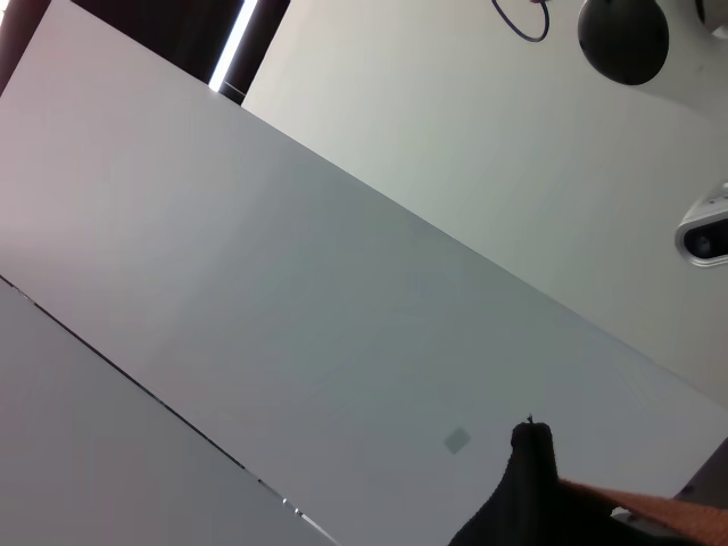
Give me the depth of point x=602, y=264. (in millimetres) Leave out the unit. 1222
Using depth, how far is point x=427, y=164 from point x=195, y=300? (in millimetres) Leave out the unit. 606
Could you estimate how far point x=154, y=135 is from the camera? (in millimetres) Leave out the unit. 956
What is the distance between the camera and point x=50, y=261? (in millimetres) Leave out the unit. 969
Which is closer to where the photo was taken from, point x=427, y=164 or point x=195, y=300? point x=195, y=300
